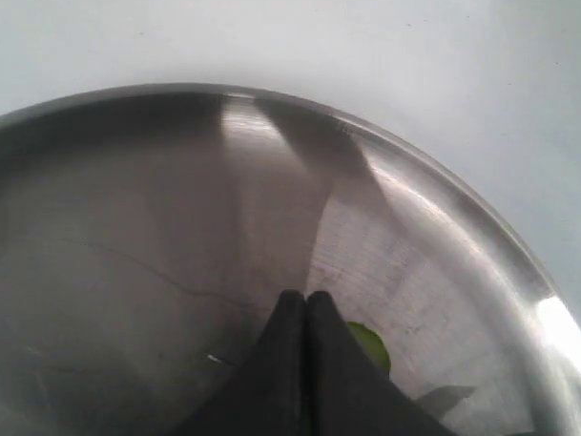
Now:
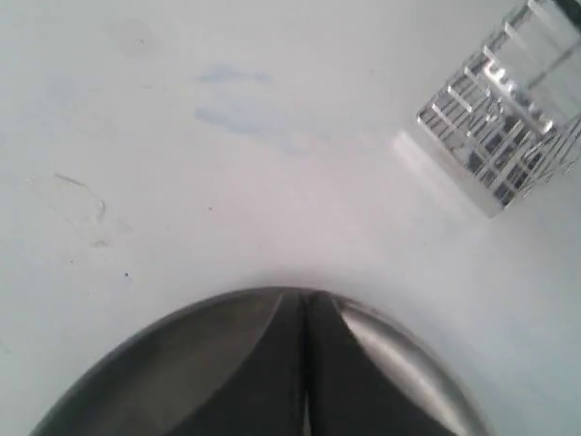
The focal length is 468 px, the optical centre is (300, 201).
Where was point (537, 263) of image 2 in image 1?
[563, 54]
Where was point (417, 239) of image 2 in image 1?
[403, 28]
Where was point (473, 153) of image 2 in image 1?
out of view
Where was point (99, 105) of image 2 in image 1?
out of view
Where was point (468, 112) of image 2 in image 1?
out of view
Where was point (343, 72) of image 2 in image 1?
out of view
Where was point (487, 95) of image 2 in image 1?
out of view
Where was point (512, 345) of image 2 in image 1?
[540, 158]
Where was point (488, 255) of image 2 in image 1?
[501, 45]
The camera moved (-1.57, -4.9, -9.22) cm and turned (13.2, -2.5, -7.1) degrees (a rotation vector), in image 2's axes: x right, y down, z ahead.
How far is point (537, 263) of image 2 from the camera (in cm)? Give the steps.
Match in image 1: (563, 54)
Lens distortion: small
Without the rotation = (563, 54) rotated by (-13.2, 2.5, 7.1) degrees = (590, 198)
Shift in y = 198 - 263 = -65 px
Pixels from centre = 198 - 201 = -3 px
Depth = (focal length * move down - pixels from centre * move ahead) / shift = (468 * (-4.9) - (-3) * (-9.22)) / (-65) = (-2293.2 - 27.66) / (-65) = -2320.86 / (-65) = 35.7 cm
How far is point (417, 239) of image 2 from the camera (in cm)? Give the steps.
Match in image 1: (403, 28)
Lens distortion: small
Without the rotation = (403, 28) rotated by (-13.2, 2.5, 7.1) degrees = (432, 156)
Shift in y = 156 - 239 = -83 px
Pixels from centre = 156 - 201 = -45 px
Depth = (focal length * move down - pixels from centre * move ahead) / shift = (468 * (-4.9) - (-45) * (-9.22)) / (-83) = (-2293.2 - 414.9) / (-83) = -2708.1 / (-83) = 32.6 cm
